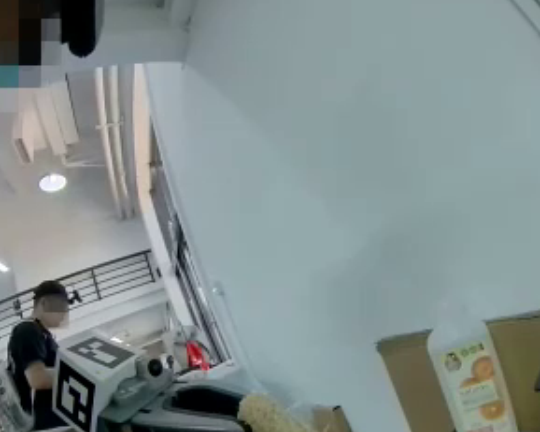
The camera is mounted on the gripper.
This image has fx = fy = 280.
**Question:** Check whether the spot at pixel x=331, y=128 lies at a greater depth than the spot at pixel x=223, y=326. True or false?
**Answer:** false

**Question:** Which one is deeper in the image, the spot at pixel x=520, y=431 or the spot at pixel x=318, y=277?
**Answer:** the spot at pixel x=318, y=277

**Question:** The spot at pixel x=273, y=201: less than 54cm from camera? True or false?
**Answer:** false

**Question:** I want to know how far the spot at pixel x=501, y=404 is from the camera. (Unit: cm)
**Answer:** approx. 25.0cm

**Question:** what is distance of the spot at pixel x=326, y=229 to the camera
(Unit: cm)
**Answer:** approx. 77.6cm

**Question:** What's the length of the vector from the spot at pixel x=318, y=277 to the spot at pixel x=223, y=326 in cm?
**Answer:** approx. 144.2cm

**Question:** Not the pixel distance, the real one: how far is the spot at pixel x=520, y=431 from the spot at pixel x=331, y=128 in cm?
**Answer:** approx. 76.7cm

